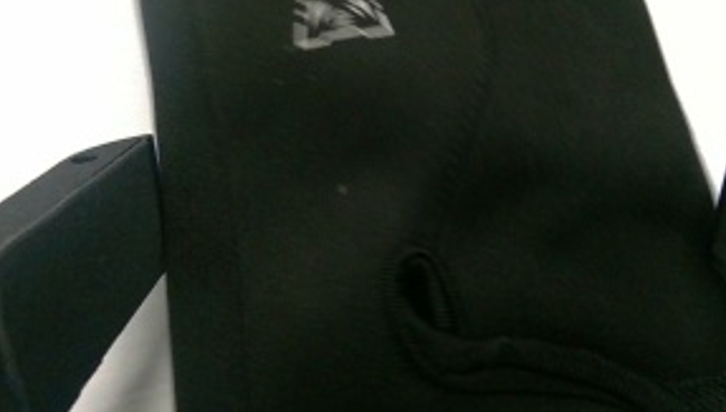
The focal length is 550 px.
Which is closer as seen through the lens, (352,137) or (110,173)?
(110,173)

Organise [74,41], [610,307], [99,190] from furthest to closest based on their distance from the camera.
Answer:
[74,41] → [610,307] → [99,190]

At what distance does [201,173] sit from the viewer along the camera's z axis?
90 mm

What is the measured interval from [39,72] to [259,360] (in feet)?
0.266

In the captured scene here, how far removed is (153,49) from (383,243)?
5.2 centimetres

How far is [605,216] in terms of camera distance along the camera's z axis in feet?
0.309

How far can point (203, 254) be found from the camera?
87mm

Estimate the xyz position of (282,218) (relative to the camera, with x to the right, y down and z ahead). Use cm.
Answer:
(-1.3, 0.2, 8.8)

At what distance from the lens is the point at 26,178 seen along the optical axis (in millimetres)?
106

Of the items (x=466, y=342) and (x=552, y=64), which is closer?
(x=466, y=342)

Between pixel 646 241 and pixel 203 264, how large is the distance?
7.4cm

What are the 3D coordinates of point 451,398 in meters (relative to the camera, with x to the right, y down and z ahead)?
(0.014, 0.029, 0.084)

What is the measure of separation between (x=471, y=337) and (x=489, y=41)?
5.8 centimetres

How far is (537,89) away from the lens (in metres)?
0.101

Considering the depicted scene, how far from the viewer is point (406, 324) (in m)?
0.084

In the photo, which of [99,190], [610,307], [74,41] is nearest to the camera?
[99,190]

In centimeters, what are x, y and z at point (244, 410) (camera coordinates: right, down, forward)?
(-1.7, 2.9, 8.2)

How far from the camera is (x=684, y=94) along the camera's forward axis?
0.114 m

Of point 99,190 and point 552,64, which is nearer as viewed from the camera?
point 99,190

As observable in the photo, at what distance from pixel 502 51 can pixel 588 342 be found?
56mm

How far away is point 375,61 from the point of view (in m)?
0.099

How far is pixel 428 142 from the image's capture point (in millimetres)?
92

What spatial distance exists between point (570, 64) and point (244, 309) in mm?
78
